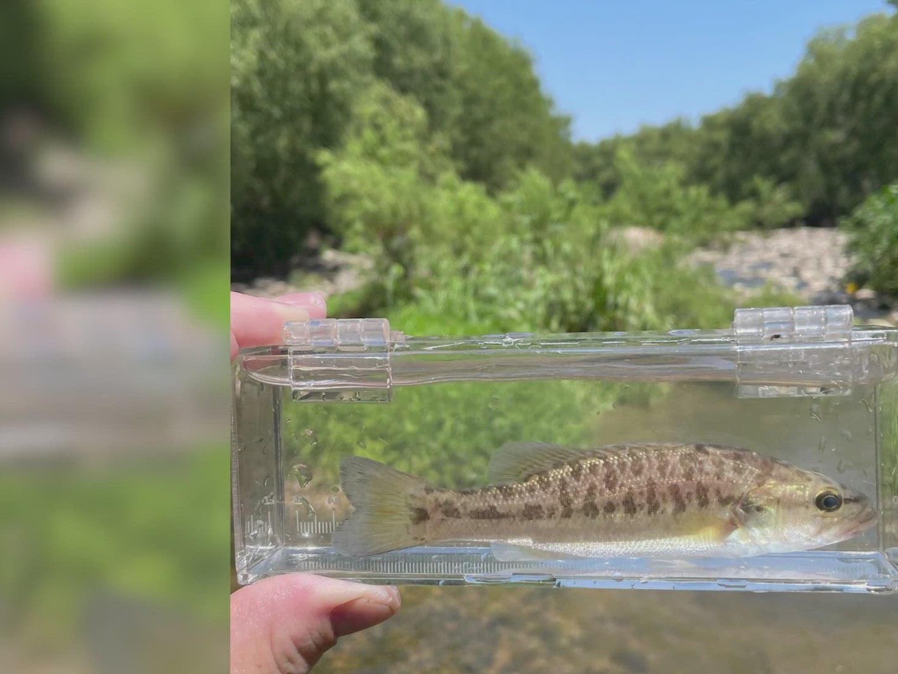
### The fish at x=605, y=505, length end to end?
A: 2.4 cm
B: 11.3 cm
C: 5.2 cm
D: 24.5 cm
B

### I need the width of the plastic hinge at x=795, y=352.
A: 2.5 cm
B: 1.5 cm
A

### Guess how far the plastic hinge at x=795, y=352 is from the lens.
A: 52.9 cm
B: 19.0 cm
C: 31.7 cm
B

